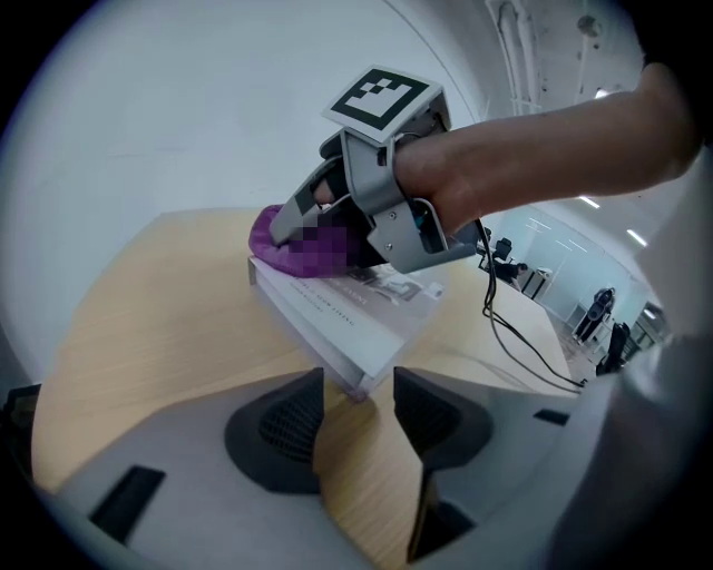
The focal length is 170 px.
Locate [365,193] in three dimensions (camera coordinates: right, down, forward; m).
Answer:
(0.007, -0.066, 0.112)

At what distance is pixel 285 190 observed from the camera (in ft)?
2.130

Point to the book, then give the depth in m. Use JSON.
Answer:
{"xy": [348, 318], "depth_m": 0.118}

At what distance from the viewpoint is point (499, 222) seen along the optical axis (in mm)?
3386

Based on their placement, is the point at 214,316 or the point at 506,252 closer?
the point at 214,316

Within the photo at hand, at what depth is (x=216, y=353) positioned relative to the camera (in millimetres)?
100

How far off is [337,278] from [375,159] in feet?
0.359

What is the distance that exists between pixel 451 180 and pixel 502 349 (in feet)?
0.792

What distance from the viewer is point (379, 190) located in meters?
0.110

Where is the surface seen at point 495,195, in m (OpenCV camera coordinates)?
(0.107, -0.069, 0.099)

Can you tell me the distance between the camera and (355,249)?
0.175m

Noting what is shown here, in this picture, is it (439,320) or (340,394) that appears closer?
(340,394)

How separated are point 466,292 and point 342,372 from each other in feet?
1.124

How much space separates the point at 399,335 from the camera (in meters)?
0.115

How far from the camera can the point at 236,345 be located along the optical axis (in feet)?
0.370

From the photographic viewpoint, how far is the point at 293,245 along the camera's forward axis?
15.3cm

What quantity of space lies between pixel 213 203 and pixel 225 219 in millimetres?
226

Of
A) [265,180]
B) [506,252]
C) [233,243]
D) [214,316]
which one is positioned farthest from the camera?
[506,252]
